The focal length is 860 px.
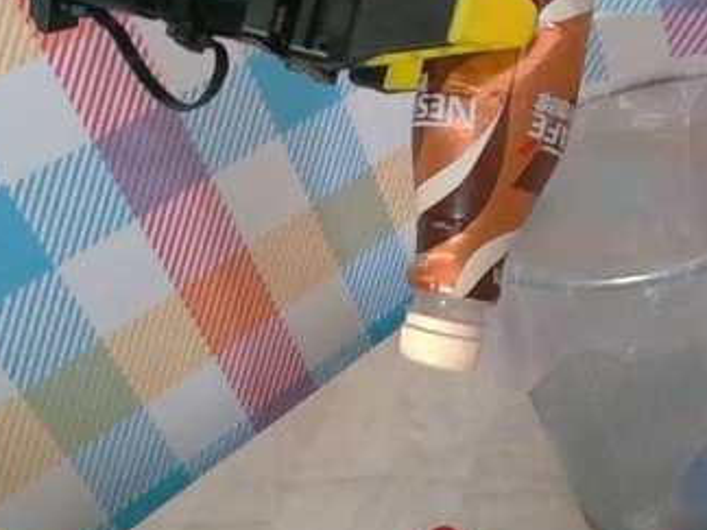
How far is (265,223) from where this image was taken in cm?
93.0

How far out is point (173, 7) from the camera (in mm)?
333

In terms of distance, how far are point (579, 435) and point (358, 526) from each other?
0.904 ft

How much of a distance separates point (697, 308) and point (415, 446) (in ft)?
1.40

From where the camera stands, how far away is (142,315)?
878mm

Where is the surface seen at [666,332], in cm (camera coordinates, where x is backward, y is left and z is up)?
(-42.7, -16.0, -3.5)

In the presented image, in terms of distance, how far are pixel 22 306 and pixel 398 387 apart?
370 millimetres

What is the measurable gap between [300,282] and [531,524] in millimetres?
406

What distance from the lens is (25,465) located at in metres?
0.85

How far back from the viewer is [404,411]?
2.791ft

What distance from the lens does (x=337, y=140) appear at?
956 millimetres

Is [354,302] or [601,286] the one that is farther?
[354,302]

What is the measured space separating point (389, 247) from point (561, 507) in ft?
1.42

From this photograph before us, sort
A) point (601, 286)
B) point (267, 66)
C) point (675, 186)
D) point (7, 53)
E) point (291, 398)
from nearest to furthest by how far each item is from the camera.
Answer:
point (601, 286)
point (675, 186)
point (7, 53)
point (267, 66)
point (291, 398)

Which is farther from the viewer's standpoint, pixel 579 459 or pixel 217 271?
pixel 217 271

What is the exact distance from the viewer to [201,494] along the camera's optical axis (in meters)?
0.86

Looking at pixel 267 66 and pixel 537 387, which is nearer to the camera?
pixel 537 387

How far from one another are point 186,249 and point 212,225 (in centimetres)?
3.6

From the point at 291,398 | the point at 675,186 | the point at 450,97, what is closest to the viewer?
the point at 450,97

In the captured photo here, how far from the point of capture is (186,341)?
0.91 metres

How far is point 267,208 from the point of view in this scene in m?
0.93

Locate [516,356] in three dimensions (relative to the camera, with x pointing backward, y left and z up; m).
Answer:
(-0.499, -0.096, -0.054)

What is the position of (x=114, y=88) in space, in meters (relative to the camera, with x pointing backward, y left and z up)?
(-0.813, 0.221, 0.165)
